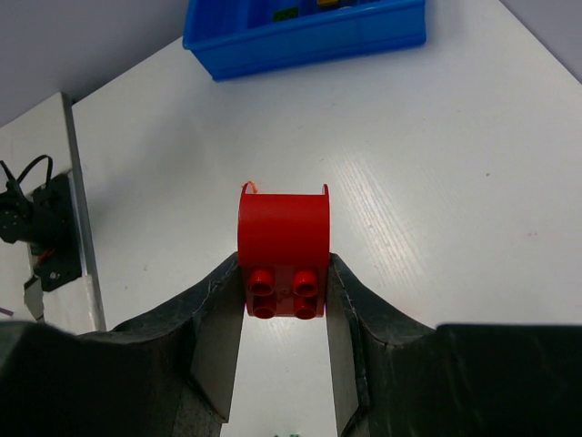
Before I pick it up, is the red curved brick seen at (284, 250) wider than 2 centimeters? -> Yep
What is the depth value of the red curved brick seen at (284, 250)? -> 12.3 centimeters
